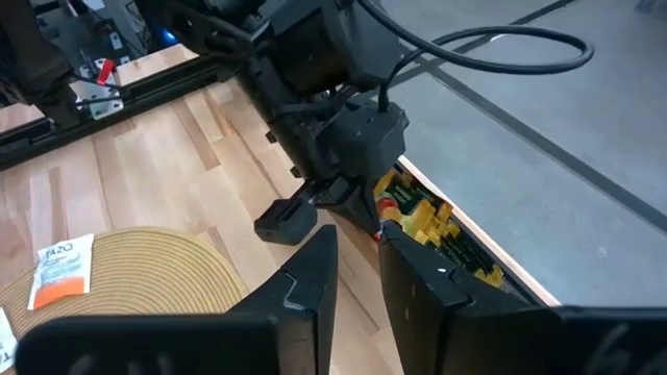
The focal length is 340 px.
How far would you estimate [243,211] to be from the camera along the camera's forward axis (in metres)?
0.449

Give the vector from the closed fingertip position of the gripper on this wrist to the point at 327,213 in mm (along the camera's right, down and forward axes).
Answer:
(-16, 19, 330)

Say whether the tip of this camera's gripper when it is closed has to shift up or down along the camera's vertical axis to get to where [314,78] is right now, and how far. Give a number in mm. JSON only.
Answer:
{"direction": "up", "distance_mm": 93}

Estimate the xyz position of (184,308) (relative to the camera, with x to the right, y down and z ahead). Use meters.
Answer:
(-0.163, 0.138, 0.374)

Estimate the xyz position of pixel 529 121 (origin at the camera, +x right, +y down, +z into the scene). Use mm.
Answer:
(974, -309, 1659)

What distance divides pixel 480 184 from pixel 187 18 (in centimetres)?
143.1

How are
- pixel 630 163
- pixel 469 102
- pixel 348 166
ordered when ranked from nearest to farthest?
pixel 348 166 < pixel 630 163 < pixel 469 102

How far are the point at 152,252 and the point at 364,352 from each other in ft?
0.924

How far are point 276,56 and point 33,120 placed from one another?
57.4cm

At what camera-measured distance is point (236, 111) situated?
0.576 m

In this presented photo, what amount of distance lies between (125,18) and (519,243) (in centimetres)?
228.8

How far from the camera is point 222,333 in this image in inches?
1.34

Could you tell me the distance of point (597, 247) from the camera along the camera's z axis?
1234mm

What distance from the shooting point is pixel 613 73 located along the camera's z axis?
181.4 cm

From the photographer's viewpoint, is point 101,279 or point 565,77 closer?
point 101,279

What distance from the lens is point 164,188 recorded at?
48.6 cm

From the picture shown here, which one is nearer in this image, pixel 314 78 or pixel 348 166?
pixel 314 78

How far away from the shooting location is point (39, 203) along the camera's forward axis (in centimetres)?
48.9

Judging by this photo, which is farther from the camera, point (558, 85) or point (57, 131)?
point (558, 85)

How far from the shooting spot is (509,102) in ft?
5.737

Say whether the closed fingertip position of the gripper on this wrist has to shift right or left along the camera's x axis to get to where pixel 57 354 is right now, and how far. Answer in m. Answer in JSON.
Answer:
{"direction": "left", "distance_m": 0.038}

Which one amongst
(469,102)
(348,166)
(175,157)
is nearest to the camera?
(348,166)

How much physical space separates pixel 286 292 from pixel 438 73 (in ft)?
6.822

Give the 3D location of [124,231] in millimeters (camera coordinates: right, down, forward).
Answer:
(-274, 63, 444)

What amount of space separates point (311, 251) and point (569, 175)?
5.594 ft

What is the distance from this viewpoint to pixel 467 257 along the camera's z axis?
0.305 m

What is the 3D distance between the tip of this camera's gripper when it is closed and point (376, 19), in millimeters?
174
